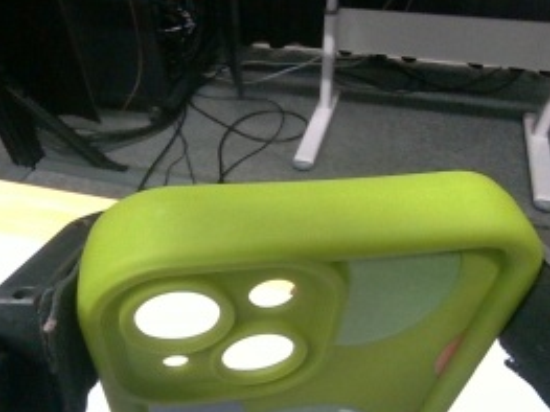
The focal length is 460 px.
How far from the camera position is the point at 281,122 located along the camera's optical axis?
1742 millimetres

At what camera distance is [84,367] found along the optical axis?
0.241 feet

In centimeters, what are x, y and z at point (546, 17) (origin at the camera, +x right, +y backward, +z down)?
(96.0, -164.2, -66.7)

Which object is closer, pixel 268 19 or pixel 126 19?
pixel 126 19

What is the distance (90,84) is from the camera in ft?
5.403

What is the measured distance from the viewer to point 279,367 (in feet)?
0.263

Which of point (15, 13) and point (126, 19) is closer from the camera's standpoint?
point (15, 13)

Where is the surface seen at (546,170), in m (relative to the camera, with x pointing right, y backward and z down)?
(0.860, -1.470, -0.113)

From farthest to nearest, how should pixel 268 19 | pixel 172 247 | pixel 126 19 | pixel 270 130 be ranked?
pixel 268 19
pixel 270 130
pixel 126 19
pixel 172 247

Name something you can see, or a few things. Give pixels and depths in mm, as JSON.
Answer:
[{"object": "green phone case", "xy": [306, 314], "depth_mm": 74}]

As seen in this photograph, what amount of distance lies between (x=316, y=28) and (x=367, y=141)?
2.368 ft

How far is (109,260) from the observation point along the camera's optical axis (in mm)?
63

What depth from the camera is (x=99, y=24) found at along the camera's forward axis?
1.446m

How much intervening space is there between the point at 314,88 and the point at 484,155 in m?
0.710

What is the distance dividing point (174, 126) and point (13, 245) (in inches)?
52.78

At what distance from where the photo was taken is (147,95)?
1.656 m

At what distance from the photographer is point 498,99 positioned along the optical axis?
5.978 ft

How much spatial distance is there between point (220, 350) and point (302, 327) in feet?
0.047
